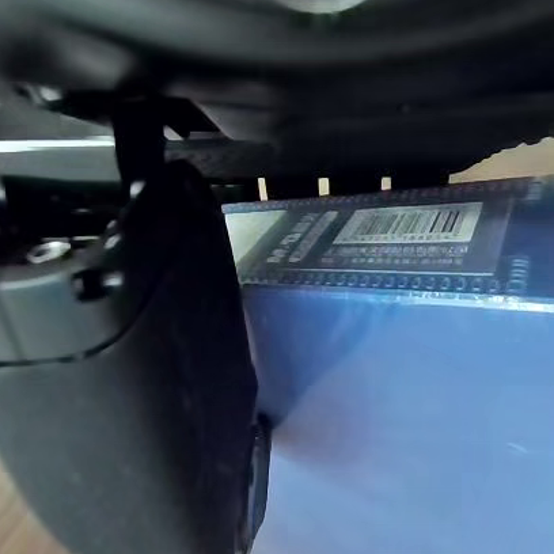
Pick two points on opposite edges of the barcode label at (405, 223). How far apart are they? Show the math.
Physical size ≈ 2.6 cm
Edge pixels: (346, 224), (476, 222)
Size in pixels = √((476 − 346)² + (224 − 222)²) = 130 px
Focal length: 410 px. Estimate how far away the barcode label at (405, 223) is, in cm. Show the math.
Depth = focal length × physical size ÷ size in pixels = 410 × 2.6 ÷ 130 = 8.2 cm
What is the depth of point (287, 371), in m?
0.09
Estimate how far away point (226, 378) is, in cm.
7.2
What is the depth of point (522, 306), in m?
0.06
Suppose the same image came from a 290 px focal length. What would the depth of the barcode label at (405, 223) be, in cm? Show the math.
Depth = focal length × physical size ÷ size in pixels = 290 × 2.6 ÷ 130 = 5.8 cm
